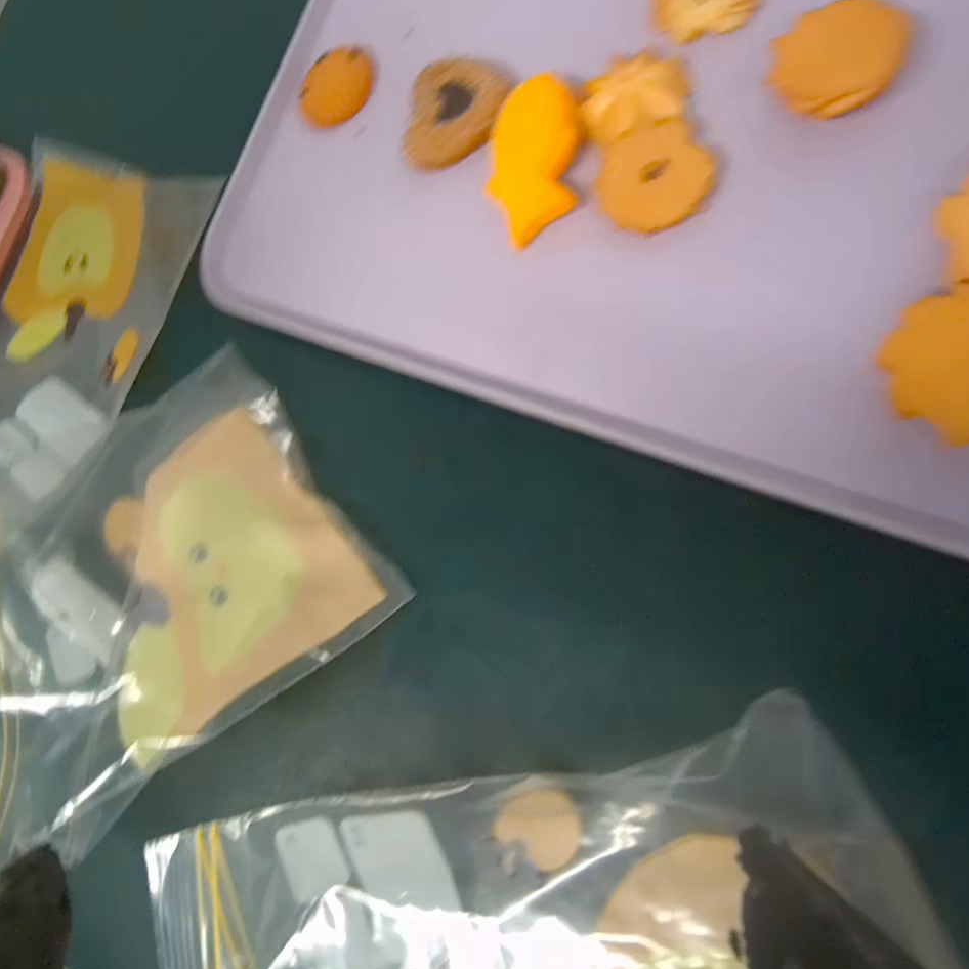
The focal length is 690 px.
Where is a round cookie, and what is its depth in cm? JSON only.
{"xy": [461, 89], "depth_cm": 31.3}
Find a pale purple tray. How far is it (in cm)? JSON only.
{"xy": [693, 341], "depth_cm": 24.5}
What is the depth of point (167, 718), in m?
0.297
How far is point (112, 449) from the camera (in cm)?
35.4
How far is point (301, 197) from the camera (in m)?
0.349
